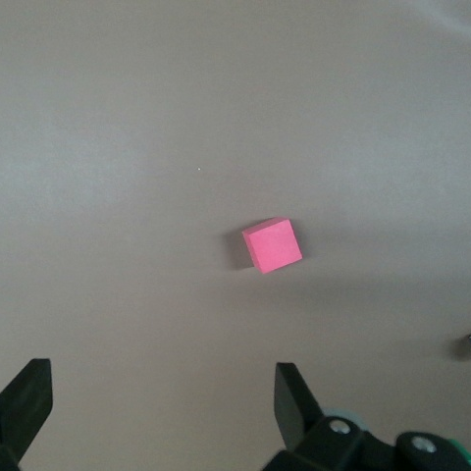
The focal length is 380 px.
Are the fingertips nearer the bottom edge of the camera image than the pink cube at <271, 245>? Yes.
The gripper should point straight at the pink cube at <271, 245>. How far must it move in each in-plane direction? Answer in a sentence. Move the gripper 4.9 inches right and 0.9 inches up.
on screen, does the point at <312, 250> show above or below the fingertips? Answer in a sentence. In the 2D image, the point at <312, 250> is above the fingertips.
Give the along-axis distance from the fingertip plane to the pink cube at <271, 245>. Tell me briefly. 14.3 inches.
